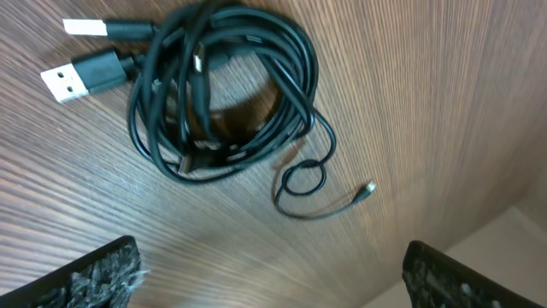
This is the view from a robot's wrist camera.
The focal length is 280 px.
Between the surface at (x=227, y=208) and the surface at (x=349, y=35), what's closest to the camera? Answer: The surface at (x=349, y=35) is in front.
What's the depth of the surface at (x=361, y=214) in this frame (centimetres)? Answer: About 33.5cm from the camera.
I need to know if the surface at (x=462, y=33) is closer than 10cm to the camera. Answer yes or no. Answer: No.
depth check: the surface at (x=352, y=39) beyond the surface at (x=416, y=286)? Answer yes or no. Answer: Yes.
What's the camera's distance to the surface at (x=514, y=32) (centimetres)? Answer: I'd estimate 22.4cm.
